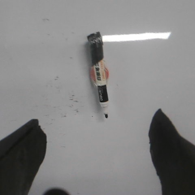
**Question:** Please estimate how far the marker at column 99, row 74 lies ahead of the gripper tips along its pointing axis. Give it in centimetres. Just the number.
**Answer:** 20

